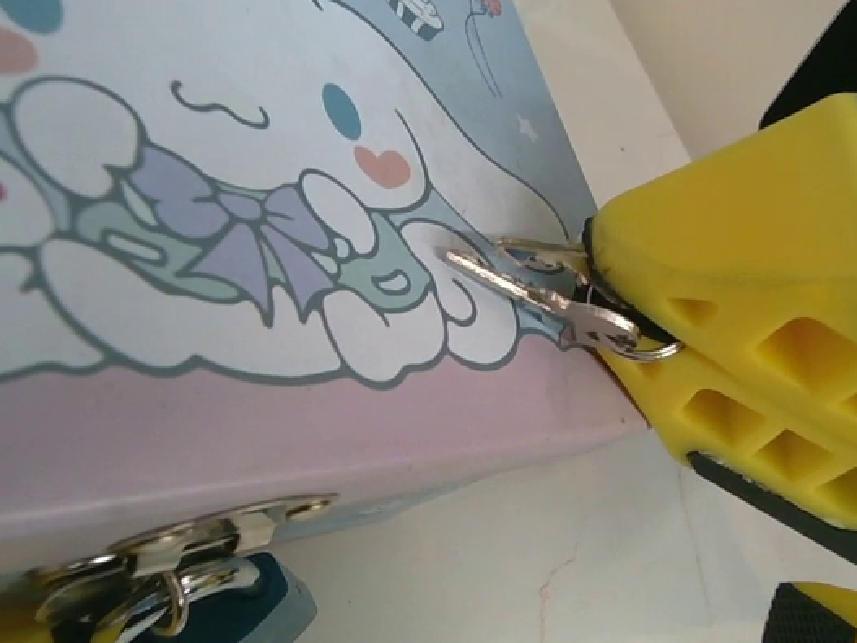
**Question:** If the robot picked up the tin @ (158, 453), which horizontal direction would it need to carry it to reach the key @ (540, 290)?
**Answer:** right

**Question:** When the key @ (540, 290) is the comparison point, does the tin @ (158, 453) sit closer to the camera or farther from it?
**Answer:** closer

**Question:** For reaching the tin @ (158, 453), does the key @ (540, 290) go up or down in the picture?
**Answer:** down

